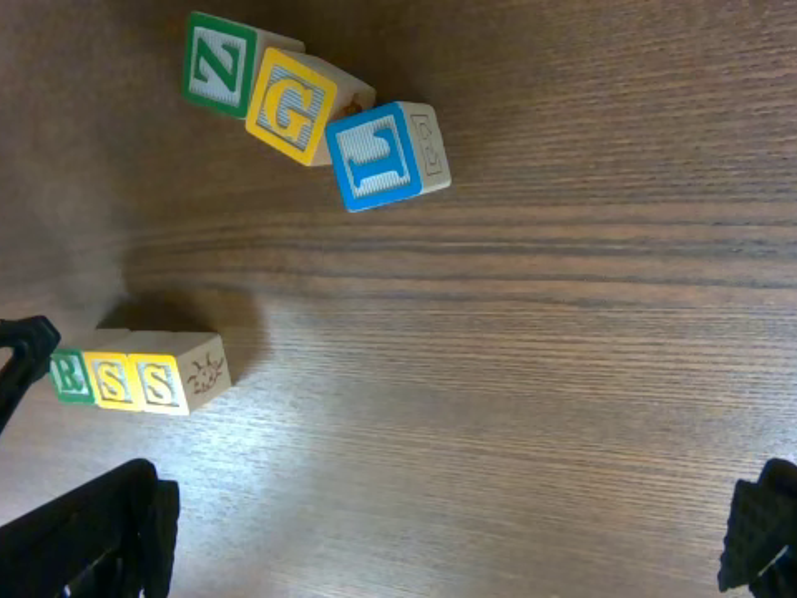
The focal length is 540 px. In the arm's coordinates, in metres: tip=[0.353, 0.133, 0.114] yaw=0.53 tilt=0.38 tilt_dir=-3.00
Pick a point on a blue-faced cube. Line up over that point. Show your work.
Blue-faced cube: at (387, 147)
Where the gripper would land: (538, 304)
Offset right in the picture ~ -0.048 m
Offset up in the picture ~ 0.057 m
Picture right, in the arm's axes = (cos(yaw), sin(yaw)) = (cos(0.53), sin(0.53)) = (0.863, 0.506)
Picture up, in the arm's axes = (-sin(yaw), cos(yaw)) = (-0.506, 0.863)
Move = offset right * picture right + offset up * picture up = -0.048 * (0.863, 0.506) + 0.057 * (-0.506, 0.863) = (-0.070, 0.025) m
Goal = tip + move = (0.353, 0.133) + (-0.070, 0.025) = (0.283, 0.158) m
Length of the move = sqrt((-0.070)**2 + 0.025**2) = 0.074 m
Lined up to begin with (within 0.02 m)? 0.074 >= 0.02, so no
